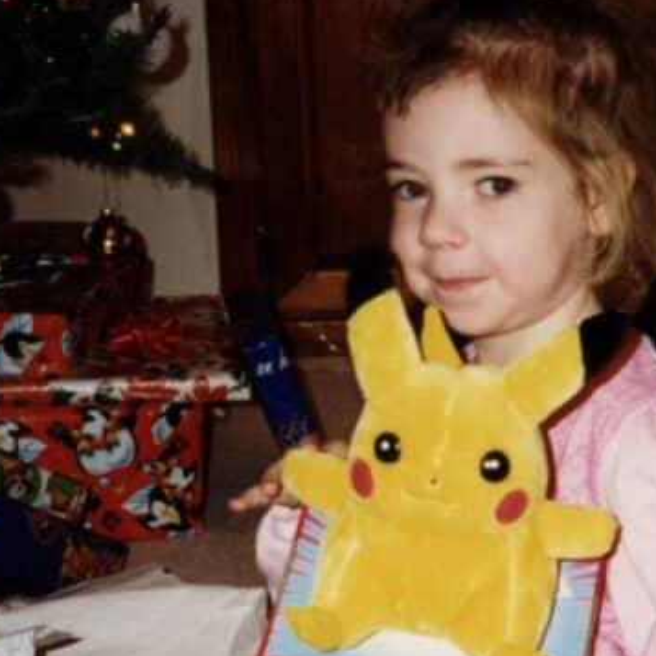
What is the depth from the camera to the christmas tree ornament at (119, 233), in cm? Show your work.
Opposite edges: (84, 243), (147, 244)
Actual size across the view: about 7.9 cm
Size in pixels = sqrt((147 - 84)^2 + (244 - 243)^2) = 63 px
Focal length: about 1500 px
Distance = focal length * actual size / size in pixels = 1500 * 7.9 / 63 = 188.1 cm
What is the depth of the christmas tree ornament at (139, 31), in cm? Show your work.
Opposite edges: (124, 11), (170, 61)
Actual size across the view: about 9.0 cm
Size in pixels = sqrt((170 - 124)^2 + (61 - 11)^2) = 68 px
Distance = focal length * actual size / size in pixels = 1500 * 9.0 / 68 = 198.5 cm
